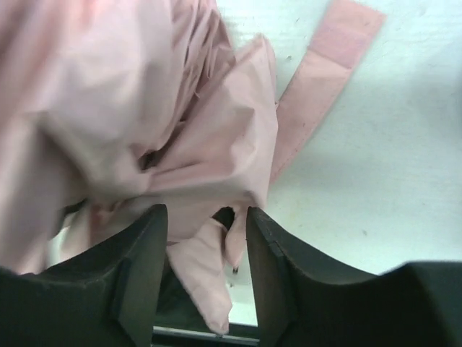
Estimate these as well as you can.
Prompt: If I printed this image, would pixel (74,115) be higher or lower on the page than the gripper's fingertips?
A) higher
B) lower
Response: A)

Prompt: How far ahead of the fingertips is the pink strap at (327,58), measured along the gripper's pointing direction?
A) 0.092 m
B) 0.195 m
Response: A)

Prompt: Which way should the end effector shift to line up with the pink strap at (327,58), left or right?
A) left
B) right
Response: B)

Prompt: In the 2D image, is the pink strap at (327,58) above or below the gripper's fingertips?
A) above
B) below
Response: A)

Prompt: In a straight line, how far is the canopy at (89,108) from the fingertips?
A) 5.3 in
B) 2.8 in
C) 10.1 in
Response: B)

